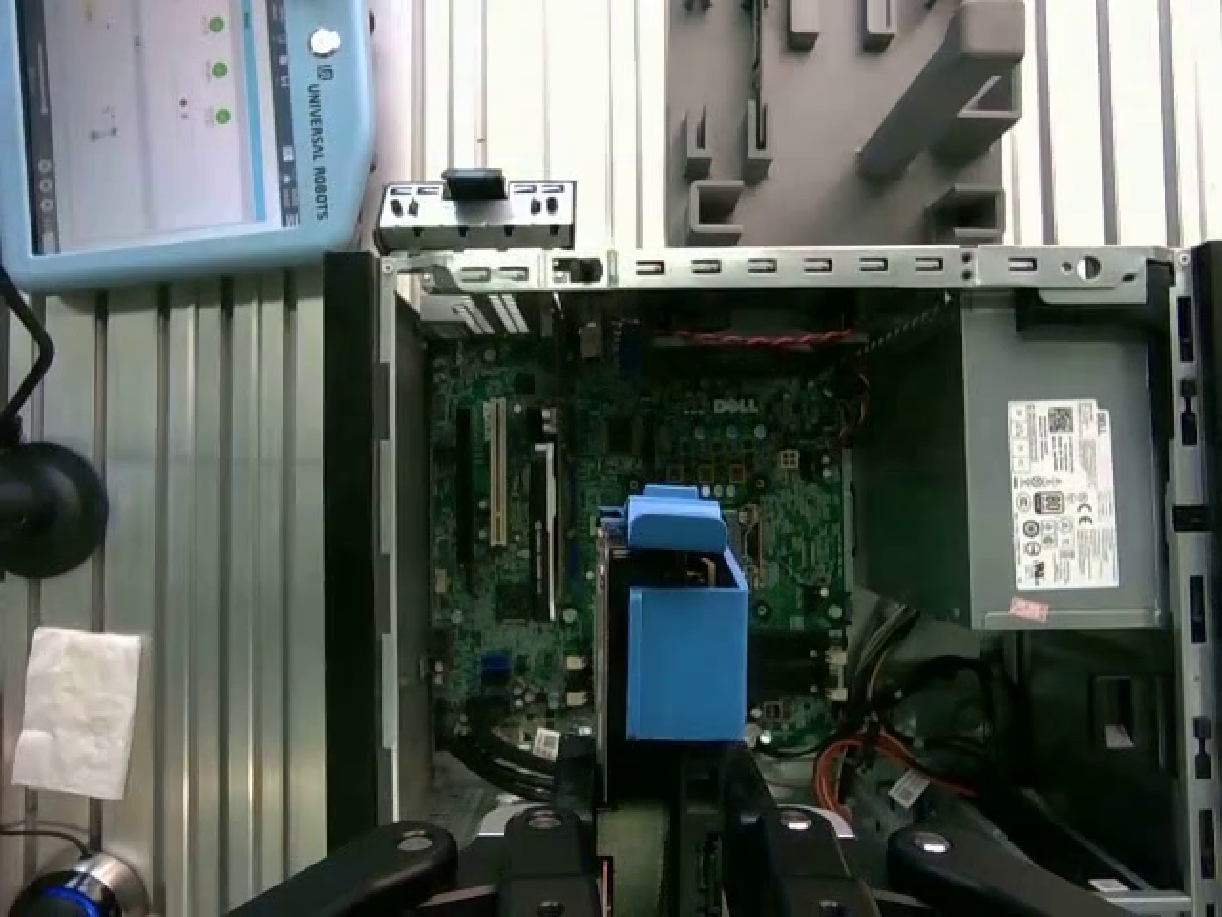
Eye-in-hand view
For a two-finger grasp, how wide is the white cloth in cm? ~6.5 cm
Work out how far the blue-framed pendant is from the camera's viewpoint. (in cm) ~44.3 cm
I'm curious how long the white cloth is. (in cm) ~9.6 cm
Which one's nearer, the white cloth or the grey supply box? the grey supply box
